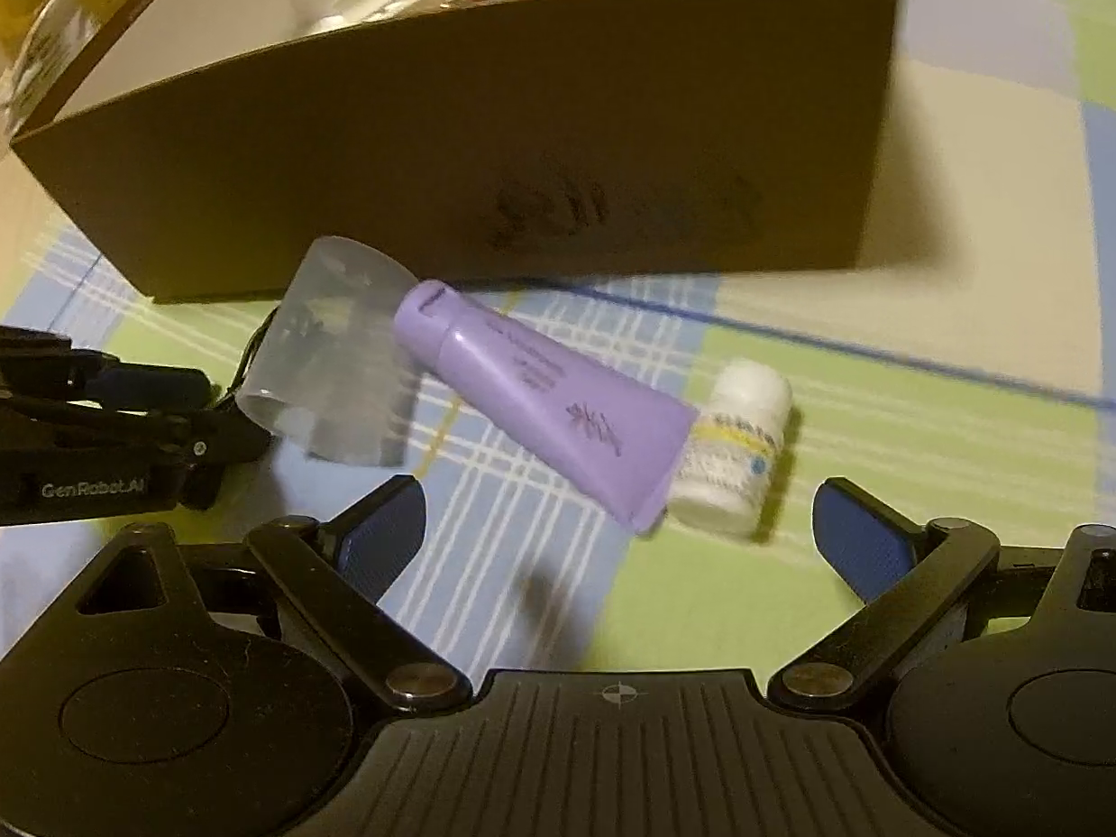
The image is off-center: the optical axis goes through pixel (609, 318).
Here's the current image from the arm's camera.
**Estimate where the purple tube is relative to the camera in 3D, returning x, y, z in inches with axes x right, y up, z backward.**
[-0.1, -1.3, -8.1]

**Relative to the camera, what is the 3D location of the bottle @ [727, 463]? Give three values in inches along the axes x right, y up, z backward.**
[1.2, -1.5, -7.1]

